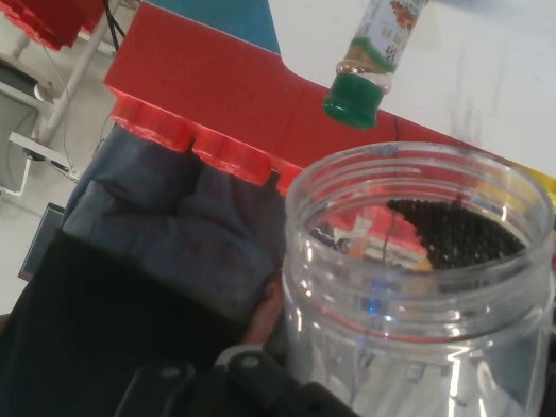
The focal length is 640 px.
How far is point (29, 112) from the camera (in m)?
3.286
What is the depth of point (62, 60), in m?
3.155
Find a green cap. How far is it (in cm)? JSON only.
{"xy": [352, 102], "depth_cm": 39.7}
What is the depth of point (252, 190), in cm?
113.8
